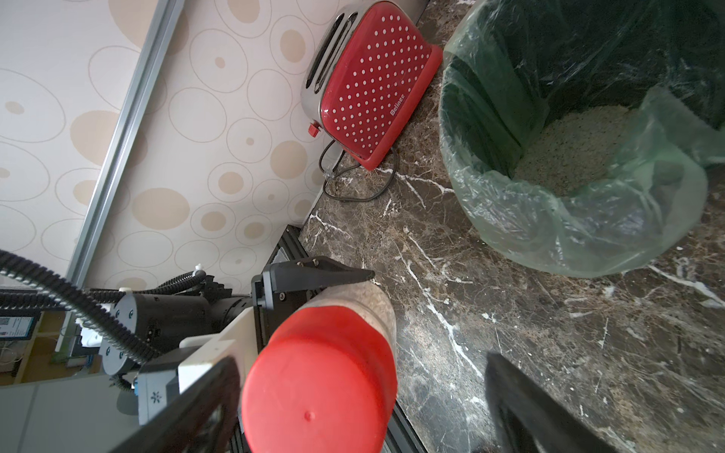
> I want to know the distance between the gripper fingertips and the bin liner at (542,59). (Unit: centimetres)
33.3
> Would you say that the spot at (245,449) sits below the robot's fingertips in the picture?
yes
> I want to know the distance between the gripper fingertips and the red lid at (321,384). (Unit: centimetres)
2.3
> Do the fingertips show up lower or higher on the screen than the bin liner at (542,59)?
lower
